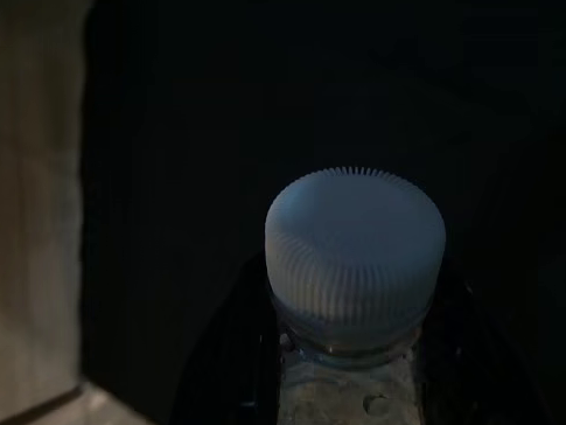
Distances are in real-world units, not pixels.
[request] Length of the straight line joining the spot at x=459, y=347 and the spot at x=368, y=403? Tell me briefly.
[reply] Roughly 0.8in.
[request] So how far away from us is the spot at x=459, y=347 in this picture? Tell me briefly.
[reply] Depth: 2.7in.
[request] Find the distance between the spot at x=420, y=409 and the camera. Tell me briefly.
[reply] 3.0in, roughly.
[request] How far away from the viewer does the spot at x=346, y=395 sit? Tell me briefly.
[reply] Approximately 3.1in.
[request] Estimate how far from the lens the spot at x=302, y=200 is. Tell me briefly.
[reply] Maybe 3.0in.
